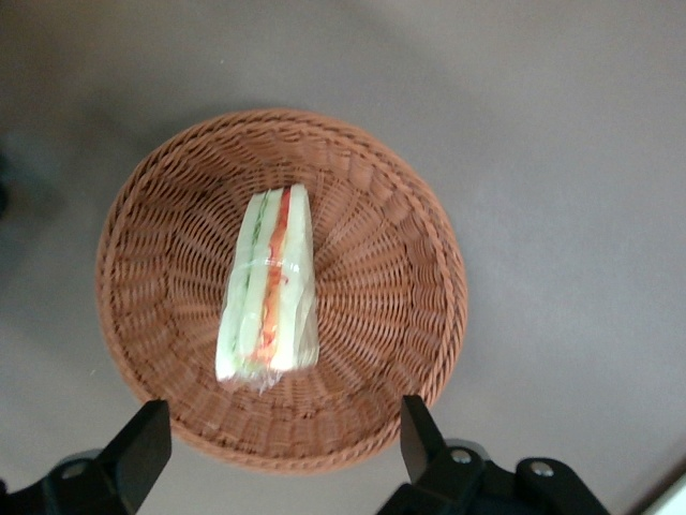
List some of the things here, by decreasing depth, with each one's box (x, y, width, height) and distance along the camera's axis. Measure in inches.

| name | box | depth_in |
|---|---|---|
| brown wicker basket | [96, 109, 371, 364] | 14.0 |
| wrapped sandwich | [215, 185, 103, 204] | 10.3 |

